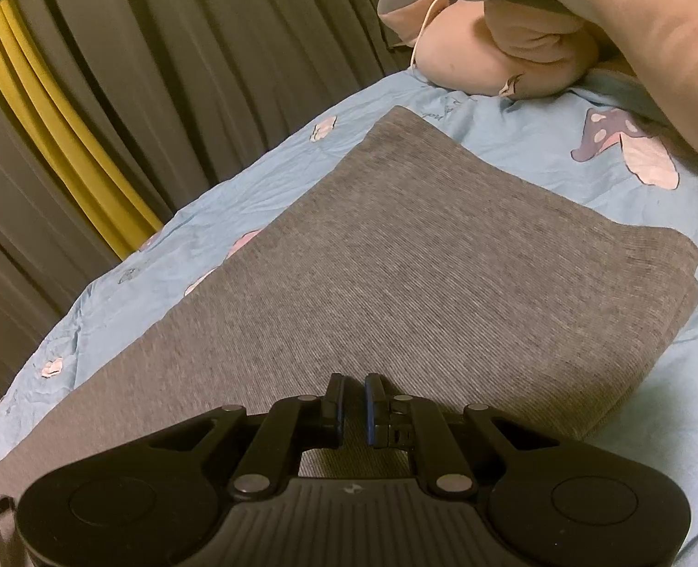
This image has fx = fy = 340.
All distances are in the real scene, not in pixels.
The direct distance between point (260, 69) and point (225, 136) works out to 26.5 cm.
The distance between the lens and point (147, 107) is 90.8 cm.
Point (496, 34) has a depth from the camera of 24.4 cm.
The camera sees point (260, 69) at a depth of 98.9 cm.
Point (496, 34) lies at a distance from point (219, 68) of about 102.3 cm.
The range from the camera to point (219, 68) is 94.2 cm.
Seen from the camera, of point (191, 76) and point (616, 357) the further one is point (191, 76).
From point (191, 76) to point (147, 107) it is 17.9 cm.
